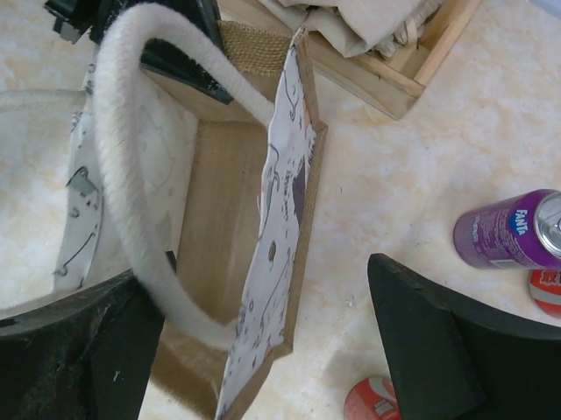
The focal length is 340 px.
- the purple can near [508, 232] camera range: 10.8 in.
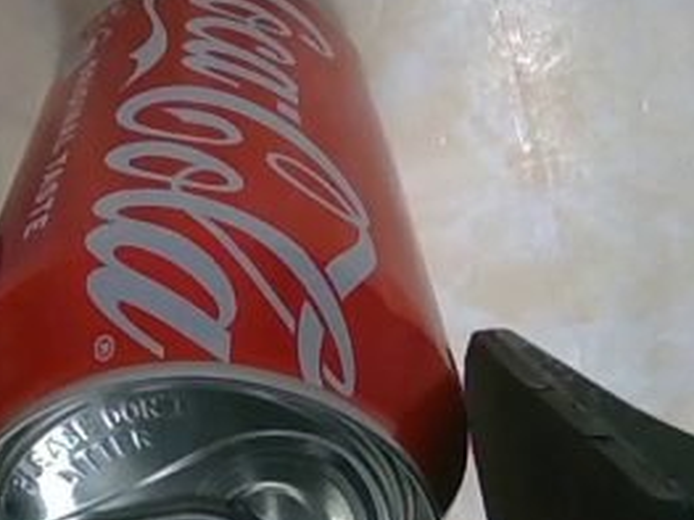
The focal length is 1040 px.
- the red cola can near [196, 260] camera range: 4.4 in.
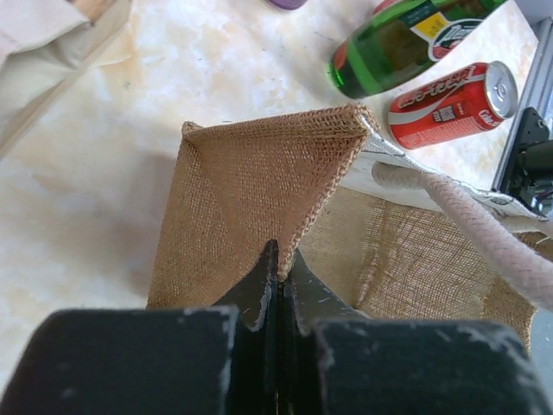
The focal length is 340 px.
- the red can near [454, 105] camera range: 12.3 in.
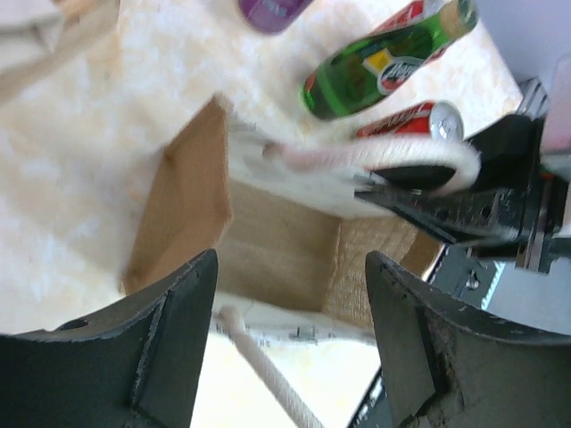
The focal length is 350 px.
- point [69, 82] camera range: 11.3 in.
